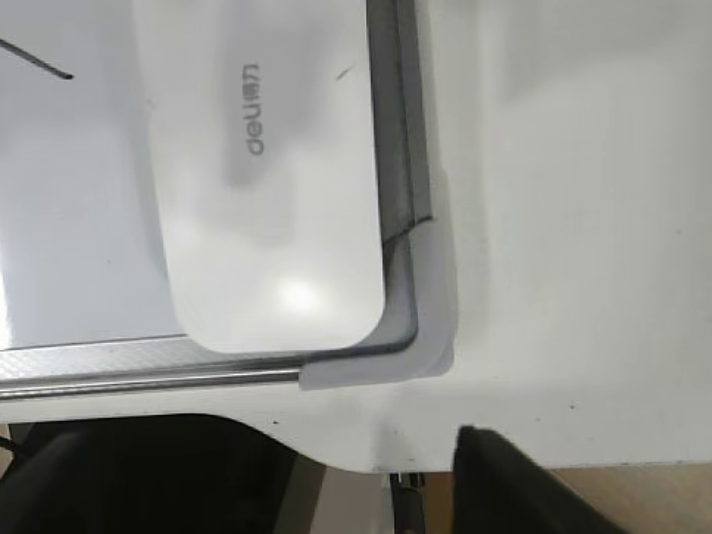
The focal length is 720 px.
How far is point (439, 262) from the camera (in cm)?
21.1
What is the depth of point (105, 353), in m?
0.242
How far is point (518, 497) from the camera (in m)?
0.093
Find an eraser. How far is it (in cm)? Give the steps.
Location: (268, 164)
Opposite edges: (155, 179), (373, 166)
Size in pixels = √((373 − 155)² + (179 − 166)²) = 218 px
Physical size ≈ 5.9 cm
Depth = focal length × physical size ÷ size in pixels = 720 × 5.9 ÷ 218 = 19.5 cm
